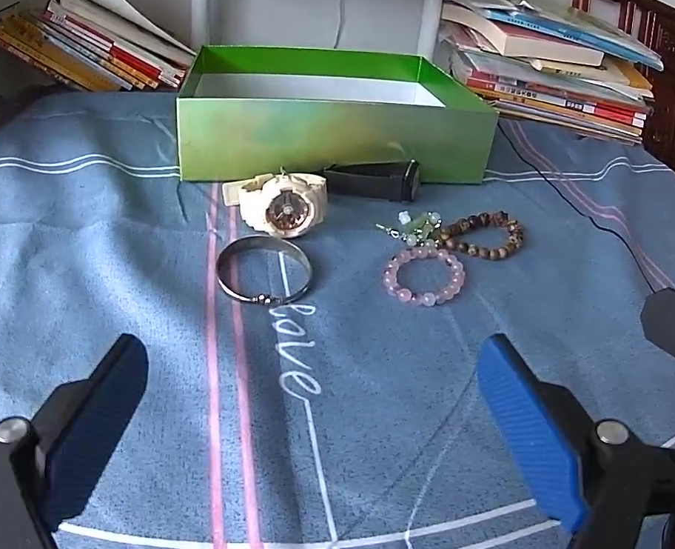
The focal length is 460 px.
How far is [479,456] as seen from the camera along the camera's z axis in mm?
195

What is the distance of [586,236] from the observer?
356 mm

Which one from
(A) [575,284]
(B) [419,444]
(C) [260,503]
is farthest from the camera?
(A) [575,284]

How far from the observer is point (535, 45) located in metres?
0.464

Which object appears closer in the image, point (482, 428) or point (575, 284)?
point (482, 428)

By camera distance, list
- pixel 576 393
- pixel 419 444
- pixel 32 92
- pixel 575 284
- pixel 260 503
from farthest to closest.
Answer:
pixel 32 92
pixel 575 284
pixel 576 393
pixel 419 444
pixel 260 503

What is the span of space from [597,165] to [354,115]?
34.1 cm

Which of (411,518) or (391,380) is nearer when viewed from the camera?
(411,518)

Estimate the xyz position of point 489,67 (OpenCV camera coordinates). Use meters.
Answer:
(0.191, -0.248, 0.497)

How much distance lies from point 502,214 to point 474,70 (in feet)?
0.951

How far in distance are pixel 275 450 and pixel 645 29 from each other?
103.8cm

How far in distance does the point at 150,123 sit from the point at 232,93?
0.323ft

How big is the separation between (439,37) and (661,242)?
42.9cm

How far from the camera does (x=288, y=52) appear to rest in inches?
18.95

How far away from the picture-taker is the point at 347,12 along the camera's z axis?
2.079 feet

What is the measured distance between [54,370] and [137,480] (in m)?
0.077

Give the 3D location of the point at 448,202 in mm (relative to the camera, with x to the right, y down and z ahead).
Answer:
(95, -59, 376)

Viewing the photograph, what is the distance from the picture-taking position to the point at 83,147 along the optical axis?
1.219 feet

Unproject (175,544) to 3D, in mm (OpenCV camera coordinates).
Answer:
(-60, 108, 147)

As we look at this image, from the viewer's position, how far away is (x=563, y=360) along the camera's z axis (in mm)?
245

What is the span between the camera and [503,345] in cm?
10.9

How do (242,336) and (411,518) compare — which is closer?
(411,518)

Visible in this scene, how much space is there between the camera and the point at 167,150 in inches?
15.63
